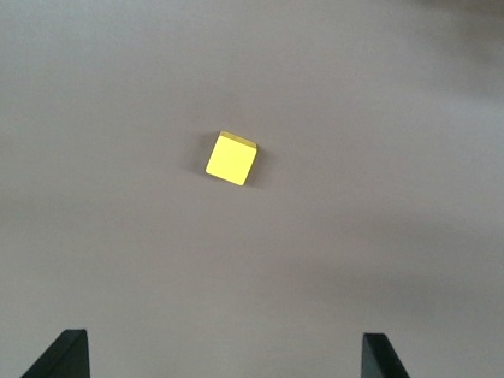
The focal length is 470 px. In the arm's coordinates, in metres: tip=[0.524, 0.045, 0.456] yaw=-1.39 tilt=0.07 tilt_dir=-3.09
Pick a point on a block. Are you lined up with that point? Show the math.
Block: at (231, 158)
Going straight down, the gripper lands at: (251, 162)
Offset right in the image ~ -0.024 m
Offset up in the image ~ 0.004 m
Image right, in the arm's axes = (cos(yaw), sin(yaw)) = (cos(-1.39), sin(-1.39)) = (0.180, -0.984)
Image up, in the arm's axes = (-sin(yaw), cos(yaw)) = (0.984, 0.180)
Move = offset right * image right + offset up * image up = -0.024 * (0.180, -0.984) + 0.004 * (0.984, 0.180) = (0.000, 0.024) m
Goal = tip + move = (0.524, 0.045) + (0.000, 0.024) = (0.524, 0.069) m
Distance to move = sqrt(0.000**2 + 0.024**2) = 0.024 m
Lined up (within 0.02 m)? 0.024 >= 0.02, so no
